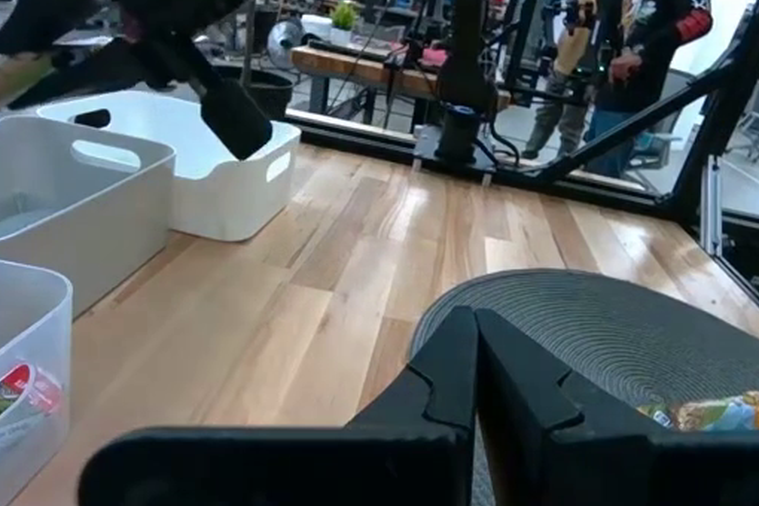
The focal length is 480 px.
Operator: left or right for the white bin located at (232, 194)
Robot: Left.
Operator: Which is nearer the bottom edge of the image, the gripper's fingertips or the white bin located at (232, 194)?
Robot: The gripper's fingertips.
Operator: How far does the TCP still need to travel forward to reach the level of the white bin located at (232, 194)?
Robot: Roughly 301 millimeters.
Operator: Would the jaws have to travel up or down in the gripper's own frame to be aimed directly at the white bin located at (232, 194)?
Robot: Down.
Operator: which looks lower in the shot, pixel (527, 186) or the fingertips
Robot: The fingertips.
